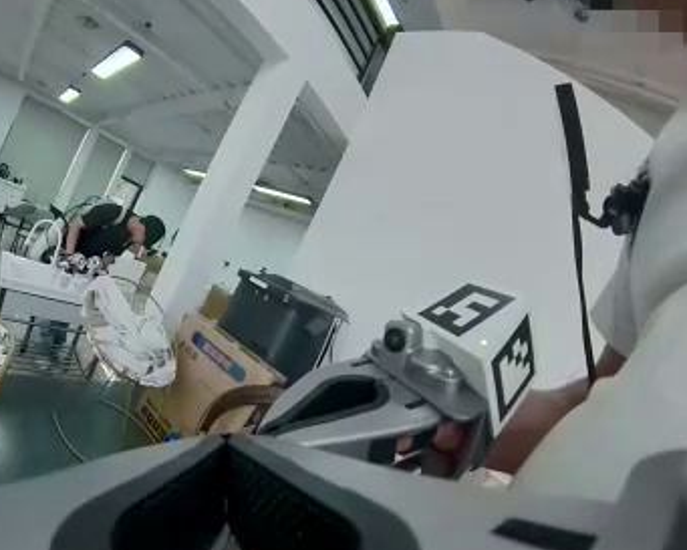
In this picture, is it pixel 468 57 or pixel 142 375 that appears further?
pixel 468 57

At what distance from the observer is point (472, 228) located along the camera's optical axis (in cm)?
206.6

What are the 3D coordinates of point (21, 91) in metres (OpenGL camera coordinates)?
(-5.194, 3.495, -2.851)

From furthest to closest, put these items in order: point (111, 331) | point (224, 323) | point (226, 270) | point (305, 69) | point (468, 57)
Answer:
point (226, 270)
point (468, 57)
point (305, 69)
point (224, 323)
point (111, 331)

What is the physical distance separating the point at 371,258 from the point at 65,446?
2151 millimetres

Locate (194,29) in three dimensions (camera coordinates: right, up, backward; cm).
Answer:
(-101.6, 204.5, -189.2)

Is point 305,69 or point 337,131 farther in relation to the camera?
point 337,131

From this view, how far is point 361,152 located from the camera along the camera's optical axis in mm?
2530

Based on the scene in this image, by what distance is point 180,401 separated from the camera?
129.5cm

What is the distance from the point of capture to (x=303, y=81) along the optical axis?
1920 millimetres

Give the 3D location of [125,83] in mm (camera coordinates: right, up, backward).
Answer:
(-2681, 2719, -3007)

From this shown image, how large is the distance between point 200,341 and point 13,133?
5510 mm

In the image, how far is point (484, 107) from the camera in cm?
221.1

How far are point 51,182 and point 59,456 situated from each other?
5.37 metres

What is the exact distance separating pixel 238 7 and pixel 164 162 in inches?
153.80

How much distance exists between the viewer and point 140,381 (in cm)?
92.5

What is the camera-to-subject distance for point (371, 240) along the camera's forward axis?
7.564ft

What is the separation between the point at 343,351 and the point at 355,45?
263.3cm

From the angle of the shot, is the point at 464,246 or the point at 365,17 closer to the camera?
the point at 464,246

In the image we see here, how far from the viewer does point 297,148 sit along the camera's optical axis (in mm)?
3695

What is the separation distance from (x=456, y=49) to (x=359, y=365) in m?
3.12

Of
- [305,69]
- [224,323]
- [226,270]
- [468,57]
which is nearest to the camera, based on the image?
[224,323]

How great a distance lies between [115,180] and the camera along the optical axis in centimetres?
387.7
